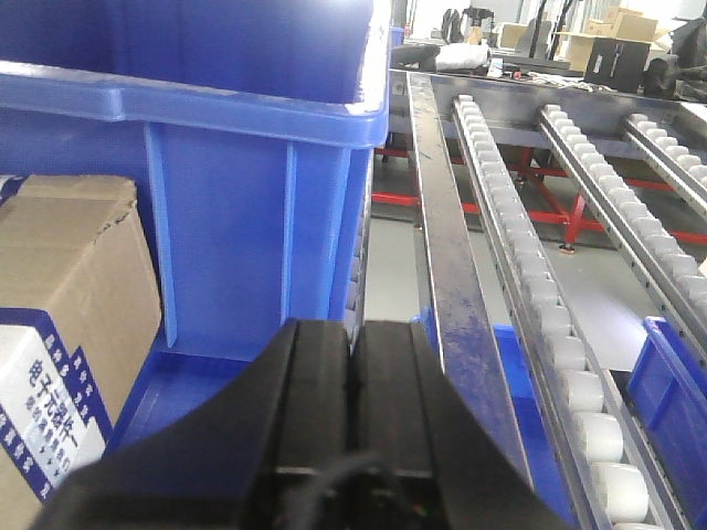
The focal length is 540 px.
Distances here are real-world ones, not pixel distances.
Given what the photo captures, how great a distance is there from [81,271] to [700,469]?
0.866 m

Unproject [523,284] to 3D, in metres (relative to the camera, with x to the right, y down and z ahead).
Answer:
(0.158, 0.036, 0.480)

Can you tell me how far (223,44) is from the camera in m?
0.609

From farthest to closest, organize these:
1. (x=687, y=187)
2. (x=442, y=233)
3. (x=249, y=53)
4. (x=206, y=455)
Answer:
(x=687, y=187) > (x=249, y=53) > (x=442, y=233) > (x=206, y=455)

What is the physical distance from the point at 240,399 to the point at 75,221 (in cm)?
19.4

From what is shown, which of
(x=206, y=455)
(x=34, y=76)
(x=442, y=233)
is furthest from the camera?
(x=442, y=233)

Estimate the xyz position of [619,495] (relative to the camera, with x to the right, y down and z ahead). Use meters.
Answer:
(0.147, 0.134, 0.292)

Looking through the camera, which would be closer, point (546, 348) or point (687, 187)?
point (546, 348)

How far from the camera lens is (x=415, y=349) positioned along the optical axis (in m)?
0.102

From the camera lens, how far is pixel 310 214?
0.896ft

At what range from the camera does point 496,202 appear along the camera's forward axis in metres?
0.641

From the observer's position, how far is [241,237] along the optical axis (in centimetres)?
28.3

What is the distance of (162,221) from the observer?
274 mm

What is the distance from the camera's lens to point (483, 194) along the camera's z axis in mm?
705

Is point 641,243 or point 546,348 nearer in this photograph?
point 546,348

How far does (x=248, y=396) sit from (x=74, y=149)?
22.1cm

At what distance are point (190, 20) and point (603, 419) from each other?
585 millimetres

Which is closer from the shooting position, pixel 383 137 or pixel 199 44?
pixel 383 137

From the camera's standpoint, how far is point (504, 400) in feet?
0.999

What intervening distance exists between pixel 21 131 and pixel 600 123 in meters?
1.025

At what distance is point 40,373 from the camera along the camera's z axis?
0.200 meters

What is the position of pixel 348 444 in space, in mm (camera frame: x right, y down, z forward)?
(1, 29, 78)

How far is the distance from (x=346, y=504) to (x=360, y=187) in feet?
0.736
